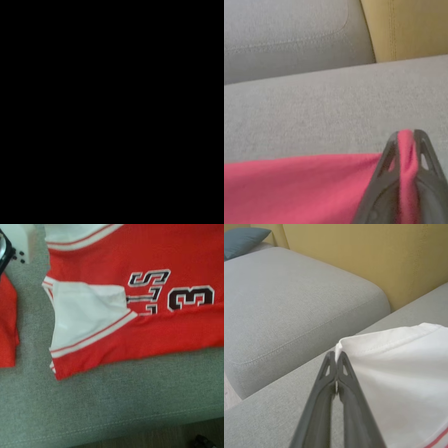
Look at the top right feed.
please estimate depth for the spot at (375, 94)
Use cm. Answer: 25.6 cm.
Depth of the spot at (355, 123) from the viewer (cm)? Answer: 22.7 cm.
The spot at (373, 134): less than 10 cm from camera? Answer yes or no. Answer: No.
What depth does the camera see the spot at (228, 53) at (cm)? Answer: 45.9 cm.
The spot at (429, 129) — depth (cm)? Answer: 20.6 cm.
